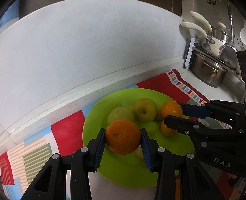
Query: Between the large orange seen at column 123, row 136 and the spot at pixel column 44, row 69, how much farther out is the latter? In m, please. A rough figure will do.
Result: 0.04
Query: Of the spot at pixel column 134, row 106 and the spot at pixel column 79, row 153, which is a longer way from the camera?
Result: spot at pixel column 134, row 106
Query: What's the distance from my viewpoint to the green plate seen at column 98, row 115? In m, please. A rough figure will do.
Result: 0.20
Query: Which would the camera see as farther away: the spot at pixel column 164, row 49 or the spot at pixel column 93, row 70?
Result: spot at pixel column 164, row 49
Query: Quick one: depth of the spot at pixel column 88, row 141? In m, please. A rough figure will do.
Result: 0.15
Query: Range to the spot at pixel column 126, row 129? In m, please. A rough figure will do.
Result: 0.10
